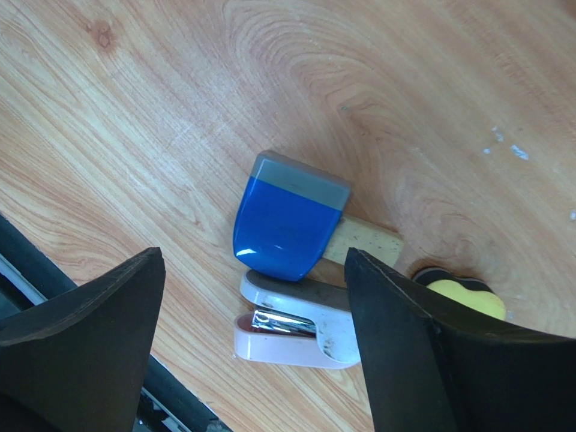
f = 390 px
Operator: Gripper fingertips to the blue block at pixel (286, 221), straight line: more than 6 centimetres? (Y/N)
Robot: N
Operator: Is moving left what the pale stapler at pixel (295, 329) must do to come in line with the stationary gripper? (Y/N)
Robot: Y
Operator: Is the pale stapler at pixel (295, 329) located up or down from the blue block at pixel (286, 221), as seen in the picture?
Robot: Down
